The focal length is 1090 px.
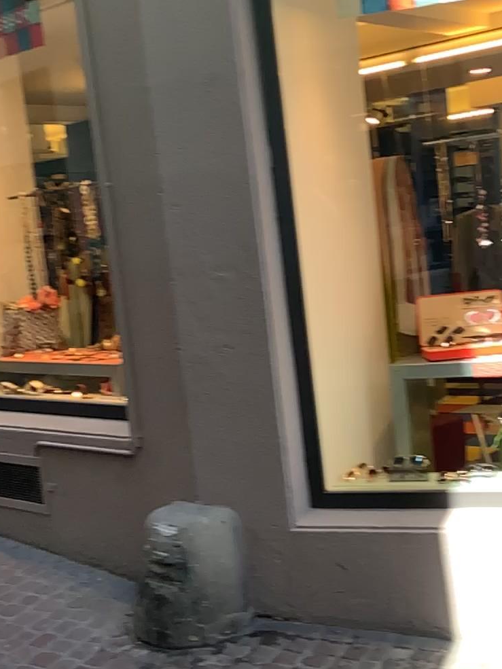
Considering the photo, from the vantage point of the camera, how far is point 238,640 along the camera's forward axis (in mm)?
3960

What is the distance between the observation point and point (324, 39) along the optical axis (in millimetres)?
4423

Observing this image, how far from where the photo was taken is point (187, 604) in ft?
13.1

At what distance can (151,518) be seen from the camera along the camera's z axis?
4.10 meters

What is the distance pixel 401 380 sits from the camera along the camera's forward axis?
469 cm

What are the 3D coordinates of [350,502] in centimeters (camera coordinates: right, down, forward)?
(37, 63, 403)

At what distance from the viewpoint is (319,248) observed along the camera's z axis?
431 cm

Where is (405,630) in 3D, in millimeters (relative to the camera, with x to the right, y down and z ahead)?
(562, 1072, 3932)

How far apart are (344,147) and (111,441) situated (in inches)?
61.8

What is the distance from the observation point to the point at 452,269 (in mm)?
4776

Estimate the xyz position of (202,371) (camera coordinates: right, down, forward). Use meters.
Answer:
(-0.18, 0.14, 4.10)

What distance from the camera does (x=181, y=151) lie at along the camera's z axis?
3.99 meters

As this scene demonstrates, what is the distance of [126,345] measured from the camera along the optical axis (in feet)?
14.4
